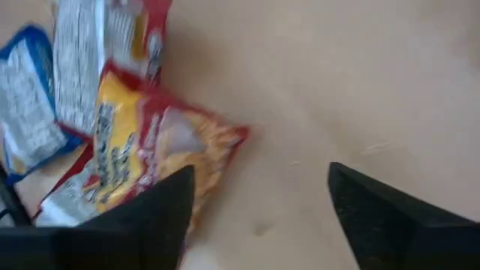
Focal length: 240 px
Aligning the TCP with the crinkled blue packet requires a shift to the left.
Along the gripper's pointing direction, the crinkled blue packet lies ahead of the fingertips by 14cm.
